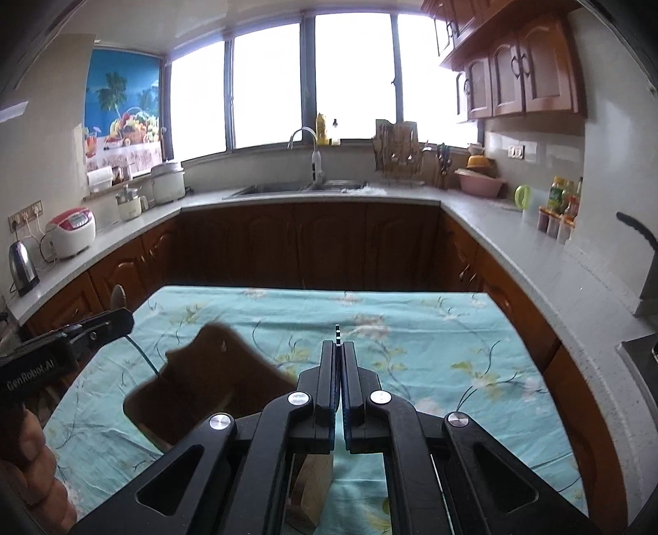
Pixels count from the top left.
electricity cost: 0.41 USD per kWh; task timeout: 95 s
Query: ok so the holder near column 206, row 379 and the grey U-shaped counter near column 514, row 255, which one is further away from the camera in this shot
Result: My answer is the grey U-shaped counter.
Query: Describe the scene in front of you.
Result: You are in a kitchen with a pale counter curving around the room, dark wooden cabinets and a sink beneath bright windows. A table with a light teal floral cloth stands in front of you, with a brown wooden object on it. Your black gripper reaches in from the bottom, and a person's hand is visible at the lower left.
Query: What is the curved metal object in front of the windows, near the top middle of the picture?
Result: A faucet
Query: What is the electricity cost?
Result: 0.41 USD per kWh
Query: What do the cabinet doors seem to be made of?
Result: Brown wood
